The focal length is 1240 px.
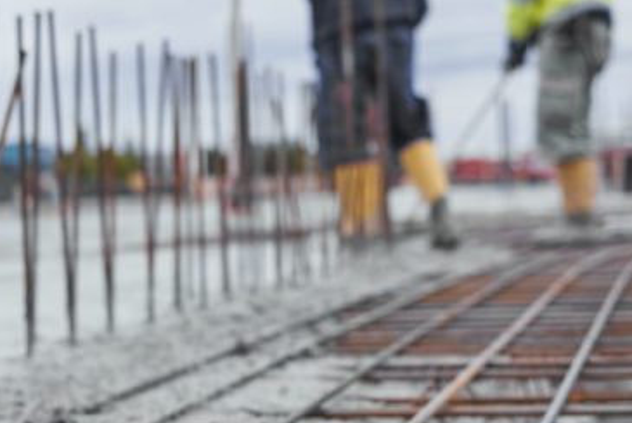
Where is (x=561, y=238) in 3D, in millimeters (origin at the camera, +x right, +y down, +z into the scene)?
(1394, 152, 7107)

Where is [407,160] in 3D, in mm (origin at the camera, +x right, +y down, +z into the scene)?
(508, -283, 6912)

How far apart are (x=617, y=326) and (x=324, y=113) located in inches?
116

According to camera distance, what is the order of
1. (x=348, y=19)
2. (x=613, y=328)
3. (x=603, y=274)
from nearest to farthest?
1. (x=613, y=328)
2. (x=603, y=274)
3. (x=348, y=19)

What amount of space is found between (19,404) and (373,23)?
4.20 metres

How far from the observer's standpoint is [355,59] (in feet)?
22.3

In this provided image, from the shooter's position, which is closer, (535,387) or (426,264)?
(535,387)

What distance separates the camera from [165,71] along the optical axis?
474cm

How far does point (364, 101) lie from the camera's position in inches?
268

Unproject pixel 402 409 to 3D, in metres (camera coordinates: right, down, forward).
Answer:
(0.20, 0.46, 2.87)

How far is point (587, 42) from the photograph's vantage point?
676cm

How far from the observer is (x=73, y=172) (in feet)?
13.6

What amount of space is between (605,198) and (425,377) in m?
12.6

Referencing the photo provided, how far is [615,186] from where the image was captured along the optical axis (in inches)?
818

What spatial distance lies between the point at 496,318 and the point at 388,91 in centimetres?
277

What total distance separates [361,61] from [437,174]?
0.75 metres

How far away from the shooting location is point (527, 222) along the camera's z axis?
9570 mm

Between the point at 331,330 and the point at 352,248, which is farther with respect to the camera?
the point at 352,248

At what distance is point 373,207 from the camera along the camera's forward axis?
264 inches

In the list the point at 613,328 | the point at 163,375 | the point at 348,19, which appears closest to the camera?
the point at 163,375

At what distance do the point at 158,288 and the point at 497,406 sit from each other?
3.04m

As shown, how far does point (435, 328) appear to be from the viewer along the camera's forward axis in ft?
13.3

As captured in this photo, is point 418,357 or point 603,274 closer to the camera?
point 418,357
